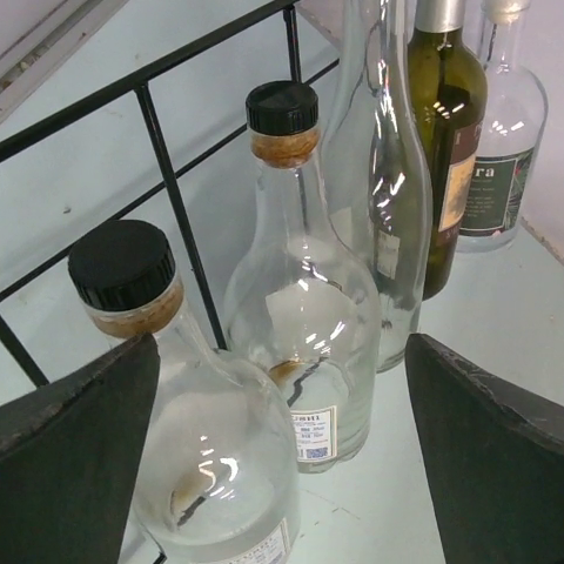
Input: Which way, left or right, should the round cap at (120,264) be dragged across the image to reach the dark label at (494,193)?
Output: right
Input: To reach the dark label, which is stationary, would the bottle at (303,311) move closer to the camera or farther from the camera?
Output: farther
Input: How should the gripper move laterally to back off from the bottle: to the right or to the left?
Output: left
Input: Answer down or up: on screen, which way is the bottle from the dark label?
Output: down
